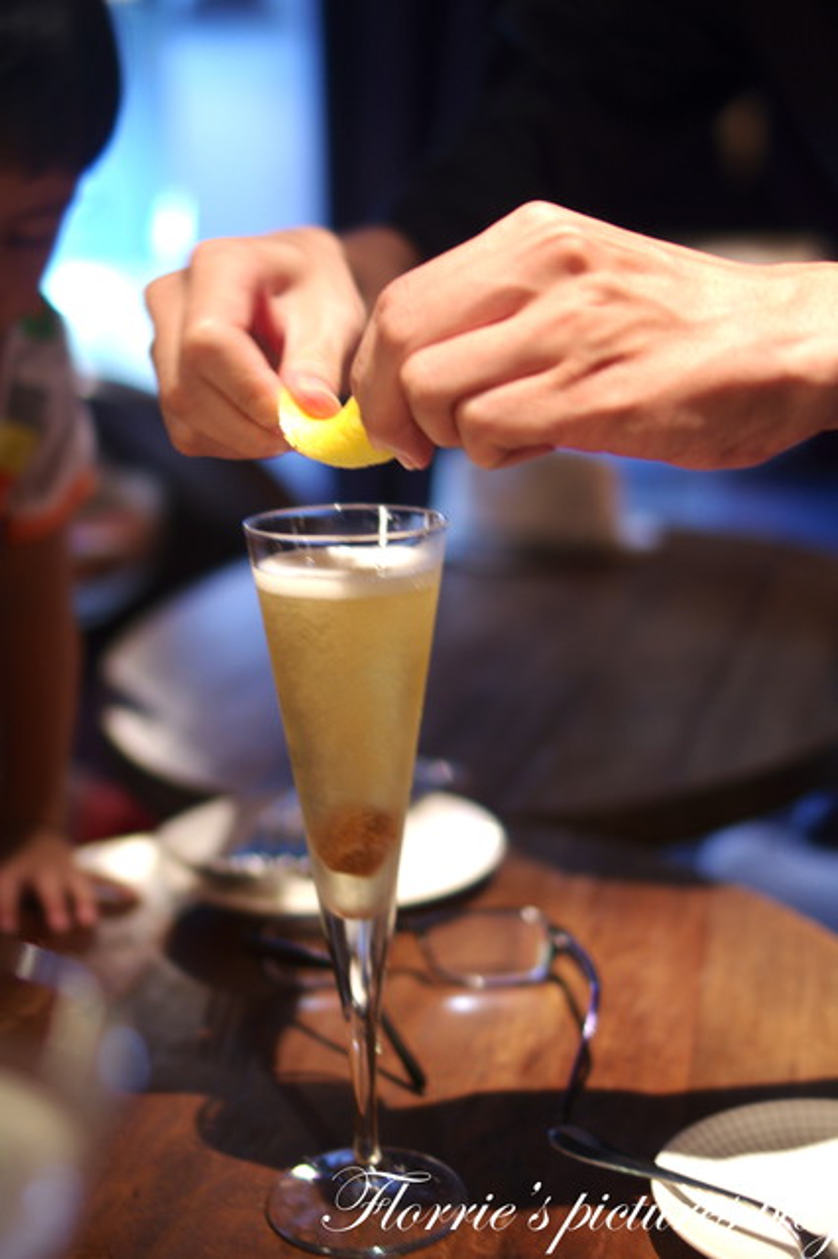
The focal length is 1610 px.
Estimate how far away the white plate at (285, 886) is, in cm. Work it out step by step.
Opposite edges: (160, 849), (507, 839)
Physical size ≈ 17.3 cm
Apparent size = √((507 - 160)² + (849 - 839)²) = 347 px
Depth = focal length · physical size / apparent size = 1610 · 17.3 / 347 = 80.3 cm
